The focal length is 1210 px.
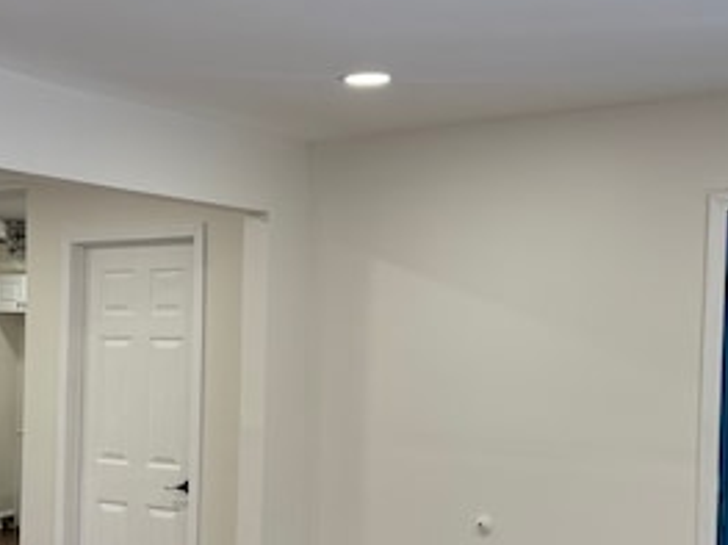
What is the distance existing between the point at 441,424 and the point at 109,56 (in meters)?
1.95

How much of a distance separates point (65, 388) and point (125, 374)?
332 mm

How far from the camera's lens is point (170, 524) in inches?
213

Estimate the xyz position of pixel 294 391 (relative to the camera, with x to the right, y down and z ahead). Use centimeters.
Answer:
(-29, 50, 499)

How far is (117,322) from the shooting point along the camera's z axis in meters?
5.66

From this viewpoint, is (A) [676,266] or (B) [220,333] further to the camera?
(B) [220,333]

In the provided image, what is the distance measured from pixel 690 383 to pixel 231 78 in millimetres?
1841

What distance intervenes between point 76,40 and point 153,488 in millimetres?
2682

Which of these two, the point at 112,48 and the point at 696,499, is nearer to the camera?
the point at 112,48

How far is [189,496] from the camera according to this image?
5.27 meters

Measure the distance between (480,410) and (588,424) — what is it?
428mm

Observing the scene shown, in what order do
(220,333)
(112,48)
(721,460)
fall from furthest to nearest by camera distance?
(220,333)
(721,460)
(112,48)

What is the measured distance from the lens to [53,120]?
3899 millimetres

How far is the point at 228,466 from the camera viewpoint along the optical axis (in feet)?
17.1

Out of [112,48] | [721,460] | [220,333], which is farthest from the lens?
[220,333]

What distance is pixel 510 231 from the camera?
15.0 ft

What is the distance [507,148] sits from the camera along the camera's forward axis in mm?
4584

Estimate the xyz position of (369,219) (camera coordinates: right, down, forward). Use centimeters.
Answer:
(2, -21, 492)

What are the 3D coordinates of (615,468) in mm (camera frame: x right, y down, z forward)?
(877, 693, 4272)

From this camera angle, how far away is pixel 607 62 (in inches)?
145

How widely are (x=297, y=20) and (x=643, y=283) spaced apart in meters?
1.71

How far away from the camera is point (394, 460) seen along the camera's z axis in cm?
478
